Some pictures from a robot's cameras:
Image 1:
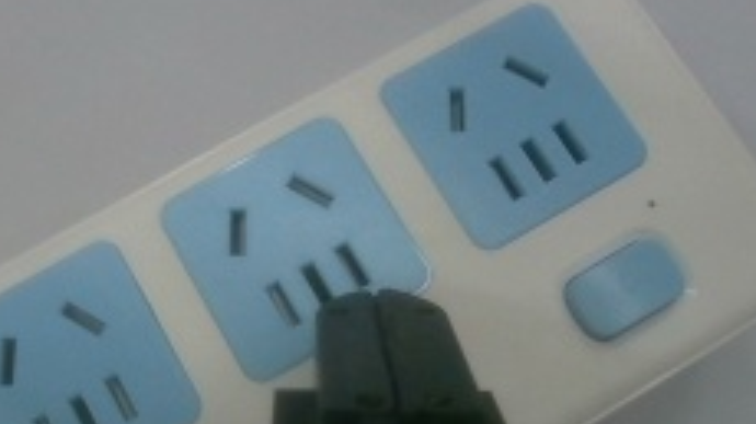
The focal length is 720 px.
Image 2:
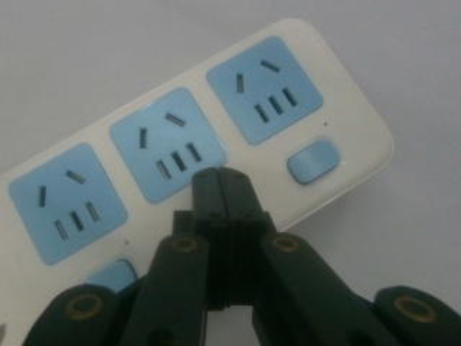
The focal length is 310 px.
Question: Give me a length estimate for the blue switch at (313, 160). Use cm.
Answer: It comes to about 2 centimeters.

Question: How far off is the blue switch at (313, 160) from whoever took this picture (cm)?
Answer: Roughly 11 centimeters.

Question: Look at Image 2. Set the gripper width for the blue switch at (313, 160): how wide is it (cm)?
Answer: 1 centimeter wide.

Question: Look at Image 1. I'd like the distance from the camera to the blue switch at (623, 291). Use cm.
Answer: I'd say 11 centimeters.

